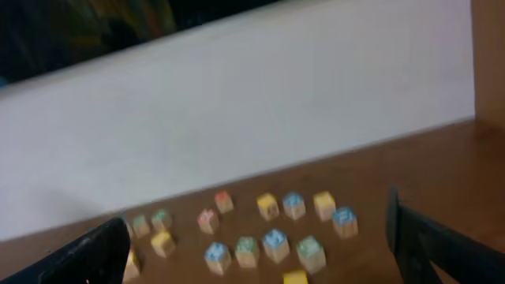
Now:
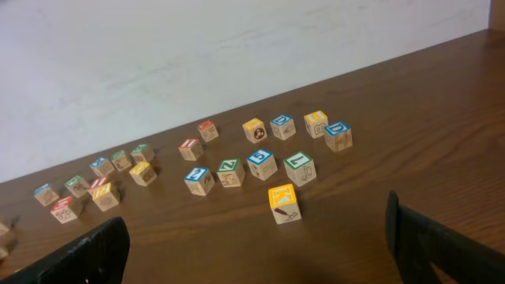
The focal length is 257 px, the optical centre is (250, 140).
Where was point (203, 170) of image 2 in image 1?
[221, 248]
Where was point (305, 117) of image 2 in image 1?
[315, 198]
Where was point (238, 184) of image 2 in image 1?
[254, 265]
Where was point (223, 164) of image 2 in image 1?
[241, 244]
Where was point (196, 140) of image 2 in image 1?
[213, 213]
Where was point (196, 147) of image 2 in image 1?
[214, 221]
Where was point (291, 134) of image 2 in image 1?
[302, 214]
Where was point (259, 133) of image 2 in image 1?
[272, 211]
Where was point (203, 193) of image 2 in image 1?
[221, 272]
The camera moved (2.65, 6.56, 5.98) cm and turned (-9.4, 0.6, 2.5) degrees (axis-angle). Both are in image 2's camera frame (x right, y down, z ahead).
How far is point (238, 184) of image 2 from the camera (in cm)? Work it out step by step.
In image 1: (254, 265)
Lens distortion: small
With the camera's turn undone = (254, 265) rotated by (9.4, -0.6, -2.5) degrees = (255, 216)
Disparity in y = 216 − 184 = 32 px
Pixels from centre = 216 − 140 = 76 px
Depth = (focal length × move down − pixels from centre × move ahead) / disparity = (257 × 6.56 − 76 × 5.98) / 32 = (1685.92 − 454.48) / 32 = 1231.44 / 32 = 38.5 cm
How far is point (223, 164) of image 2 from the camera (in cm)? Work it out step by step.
In image 1: (241, 244)
Lens distortion: small
With the camera's turn undone = (241, 244) rotated by (9.4, -0.6, -2.5) degrees = (242, 198)
Disparity in y = 198 − 164 = 34 px
Pixels from centre = 198 − 140 = 58 px
Depth = (focal length × move down − pixels from centre × move ahead) / disparity = (257 × 6.56 − 58 × 5.98) / 34 = (1685.92 − 346.84) / 34 = 1339.08 / 34 = 39.4 cm
